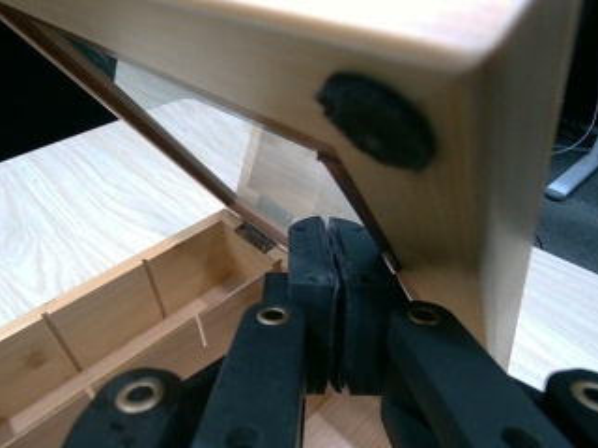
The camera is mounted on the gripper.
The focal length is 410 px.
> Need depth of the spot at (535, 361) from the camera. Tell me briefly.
About 0.304 m from the camera.
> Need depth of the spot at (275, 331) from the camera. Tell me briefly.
About 0.067 m.
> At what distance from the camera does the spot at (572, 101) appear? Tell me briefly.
Approximately 1.911 m.
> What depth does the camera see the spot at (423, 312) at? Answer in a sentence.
It's 0.073 m away.
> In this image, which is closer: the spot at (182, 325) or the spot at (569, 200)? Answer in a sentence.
That's the spot at (182, 325).
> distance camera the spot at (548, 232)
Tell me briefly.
About 1.360 m from the camera.
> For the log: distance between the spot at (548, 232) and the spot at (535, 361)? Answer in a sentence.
It comes to 1.243 m.
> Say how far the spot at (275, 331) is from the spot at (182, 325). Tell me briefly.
Around 0.194 m, point to point.
